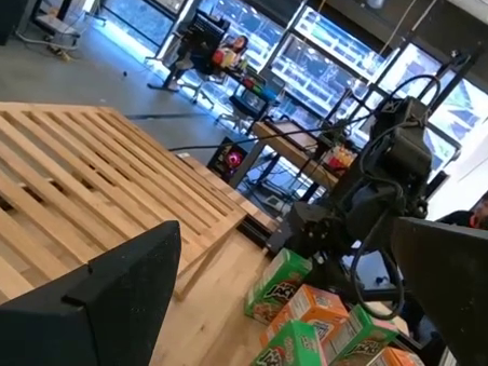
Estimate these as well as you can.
Q1. how much to move the arm left or right and up or down so it lines up with the orange box at (313,307)
Roughly is fine.
A1. 0.07 meters right; 0.28 meters down

Q2. How far ahead of your fingertips is the orange box at (313,307), counting only the way the gripper faces? Roughly is fine.
A2. 0.29 meters

